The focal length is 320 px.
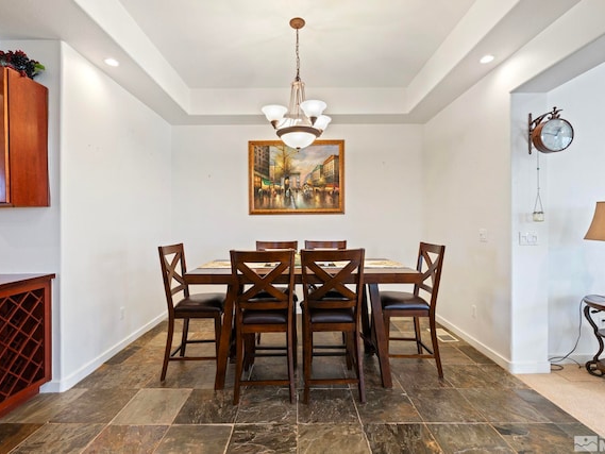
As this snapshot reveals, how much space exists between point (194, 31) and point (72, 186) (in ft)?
5.45

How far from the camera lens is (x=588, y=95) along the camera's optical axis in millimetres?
2750

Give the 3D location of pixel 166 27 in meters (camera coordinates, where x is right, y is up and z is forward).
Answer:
(-1.17, 1.71, 2.69)

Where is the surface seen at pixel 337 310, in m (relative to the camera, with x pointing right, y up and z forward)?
(0.25, -0.61, 2.30)

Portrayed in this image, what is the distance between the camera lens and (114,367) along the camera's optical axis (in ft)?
8.91

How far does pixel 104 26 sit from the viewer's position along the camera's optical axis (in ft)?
7.24

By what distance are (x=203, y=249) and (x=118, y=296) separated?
142 cm

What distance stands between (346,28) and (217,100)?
1.90 m

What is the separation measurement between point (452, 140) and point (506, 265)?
1582mm

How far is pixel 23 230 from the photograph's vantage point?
2.32 metres

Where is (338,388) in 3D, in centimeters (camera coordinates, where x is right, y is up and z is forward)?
(27, -120, 236)

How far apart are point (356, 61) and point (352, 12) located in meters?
0.79

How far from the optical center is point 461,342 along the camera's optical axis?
3272mm

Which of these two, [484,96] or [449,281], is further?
[449,281]

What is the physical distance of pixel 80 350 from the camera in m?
2.50

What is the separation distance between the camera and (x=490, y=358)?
9.44 feet

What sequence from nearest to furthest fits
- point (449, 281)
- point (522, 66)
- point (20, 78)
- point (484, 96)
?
point (20, 78) < point (522, 66) < point (484, 96) < point (449, 281)

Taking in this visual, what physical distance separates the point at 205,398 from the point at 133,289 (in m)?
1.65

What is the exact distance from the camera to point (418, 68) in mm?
3477

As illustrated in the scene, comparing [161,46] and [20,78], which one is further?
[161,46]

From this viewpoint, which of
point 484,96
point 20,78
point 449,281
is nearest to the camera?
point 20,78

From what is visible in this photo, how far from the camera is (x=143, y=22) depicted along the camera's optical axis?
2.62 m
